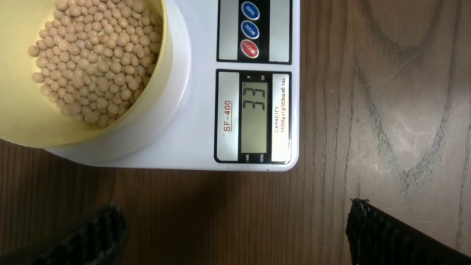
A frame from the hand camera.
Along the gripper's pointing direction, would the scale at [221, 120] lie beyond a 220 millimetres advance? no
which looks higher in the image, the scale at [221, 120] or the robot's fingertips The scale at [221, 120] is higher in the image.
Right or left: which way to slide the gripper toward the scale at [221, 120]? Confirmed: left.
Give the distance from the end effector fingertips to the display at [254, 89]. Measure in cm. About 11 centimetres straight-line.
